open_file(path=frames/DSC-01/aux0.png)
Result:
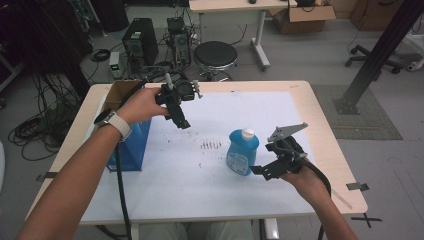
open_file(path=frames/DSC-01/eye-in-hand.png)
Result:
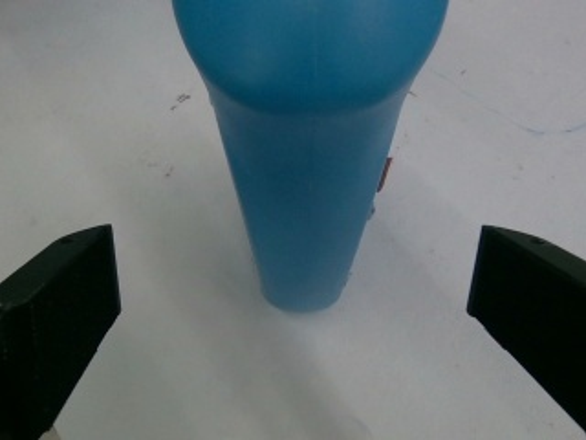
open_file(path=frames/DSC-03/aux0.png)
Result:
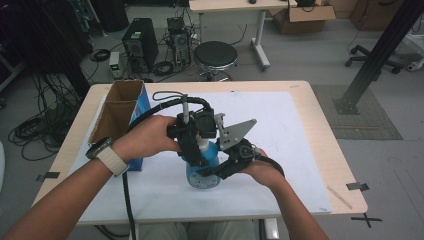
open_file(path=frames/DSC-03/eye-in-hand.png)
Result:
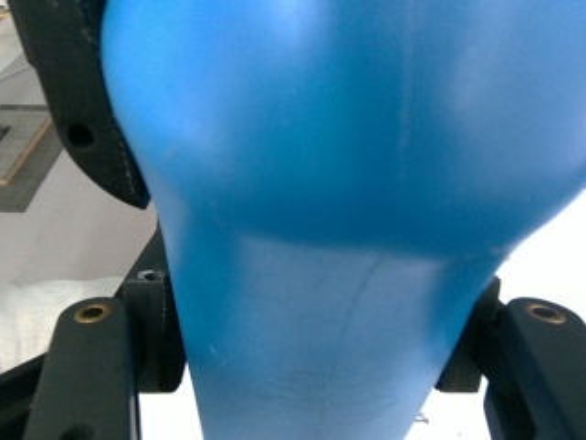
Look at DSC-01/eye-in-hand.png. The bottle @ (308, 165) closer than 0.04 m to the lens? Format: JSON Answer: {"value": false}
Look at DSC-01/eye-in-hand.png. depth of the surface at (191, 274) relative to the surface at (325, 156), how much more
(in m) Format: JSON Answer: {"value_m": 0.130}
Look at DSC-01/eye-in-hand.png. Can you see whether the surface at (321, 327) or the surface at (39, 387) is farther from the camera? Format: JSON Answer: {"value": "surface at (321, 327)"}
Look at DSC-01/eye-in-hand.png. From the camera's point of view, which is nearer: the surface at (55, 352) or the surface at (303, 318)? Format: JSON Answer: {"value": "surface at (55, 352)"}
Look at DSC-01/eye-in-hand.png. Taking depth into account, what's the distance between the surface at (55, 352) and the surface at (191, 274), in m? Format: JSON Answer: {"value_m": 0.145}
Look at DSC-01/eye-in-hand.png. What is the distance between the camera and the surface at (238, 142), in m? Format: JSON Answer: {"value_m": 0.082}
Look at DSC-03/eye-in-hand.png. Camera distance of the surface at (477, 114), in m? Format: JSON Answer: {"value_m": 0.040}
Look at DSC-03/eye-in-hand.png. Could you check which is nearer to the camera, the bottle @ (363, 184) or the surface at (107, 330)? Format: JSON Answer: {"value": "bottle @ (363, 184)"}
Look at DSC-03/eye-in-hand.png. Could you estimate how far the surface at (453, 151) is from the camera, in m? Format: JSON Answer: {"value_m": 0.041}
